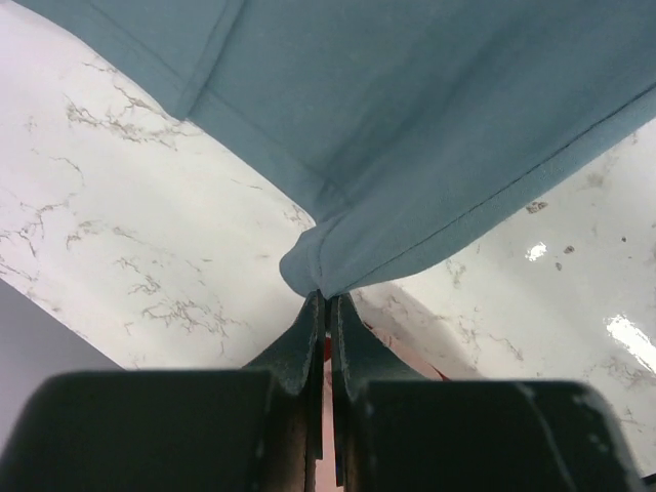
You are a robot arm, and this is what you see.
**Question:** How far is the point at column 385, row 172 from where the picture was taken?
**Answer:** Around 22.8 cm

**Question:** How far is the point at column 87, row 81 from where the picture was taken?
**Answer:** Around 25.3 cm

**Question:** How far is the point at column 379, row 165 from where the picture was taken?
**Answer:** Around 23.0 cm

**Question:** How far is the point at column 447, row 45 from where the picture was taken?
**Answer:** Around 19.9 cm

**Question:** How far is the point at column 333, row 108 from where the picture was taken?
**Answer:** Around 22.6 cm

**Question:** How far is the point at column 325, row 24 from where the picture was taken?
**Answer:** Around 20.8 cm

